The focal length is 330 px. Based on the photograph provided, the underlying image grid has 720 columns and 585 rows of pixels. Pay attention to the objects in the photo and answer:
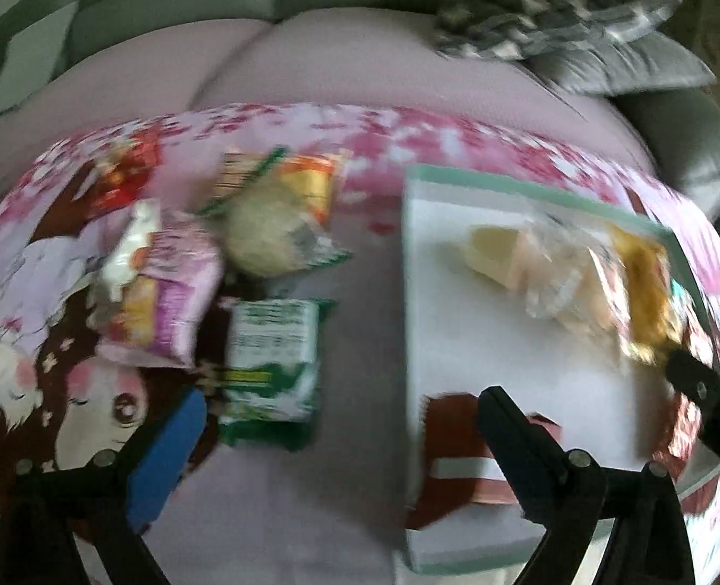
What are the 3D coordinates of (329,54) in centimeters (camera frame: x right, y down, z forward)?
(-3.7, -33.1, 36.8)

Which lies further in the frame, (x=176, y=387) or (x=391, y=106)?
(x=391, y=106)

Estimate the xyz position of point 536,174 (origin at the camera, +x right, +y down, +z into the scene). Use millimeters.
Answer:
(166, -109, 261)

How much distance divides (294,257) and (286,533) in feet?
0.477

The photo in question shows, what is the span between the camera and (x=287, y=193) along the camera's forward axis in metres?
0.174

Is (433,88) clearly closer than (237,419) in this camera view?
No

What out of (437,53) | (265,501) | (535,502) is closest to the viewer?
(535,502)

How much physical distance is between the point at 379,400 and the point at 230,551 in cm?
11.5

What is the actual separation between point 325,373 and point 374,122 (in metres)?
0.233

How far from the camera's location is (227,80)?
359mm

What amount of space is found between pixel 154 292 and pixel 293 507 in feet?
0.432

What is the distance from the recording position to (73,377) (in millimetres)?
149

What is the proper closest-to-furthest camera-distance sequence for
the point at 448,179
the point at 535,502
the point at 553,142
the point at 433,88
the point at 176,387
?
1. the point at 535,502
2. the point at 176,387
3. the point at 448,179
4. the point at 553,142
5. the point at 433,88

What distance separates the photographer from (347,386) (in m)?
0.167

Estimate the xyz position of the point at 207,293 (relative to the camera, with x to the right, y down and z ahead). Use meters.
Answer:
(-0.085, 0.000, 0.170)

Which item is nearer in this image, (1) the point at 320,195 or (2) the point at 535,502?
(2) the point at 535,502

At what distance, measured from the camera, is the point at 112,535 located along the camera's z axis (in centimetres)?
3.7

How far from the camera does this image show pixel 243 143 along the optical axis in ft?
0.838

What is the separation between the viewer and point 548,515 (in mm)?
57

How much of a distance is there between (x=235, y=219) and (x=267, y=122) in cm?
15.9

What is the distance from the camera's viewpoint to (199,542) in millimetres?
117

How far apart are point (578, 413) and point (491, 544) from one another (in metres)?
0.092

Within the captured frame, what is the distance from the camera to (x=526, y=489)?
70mm
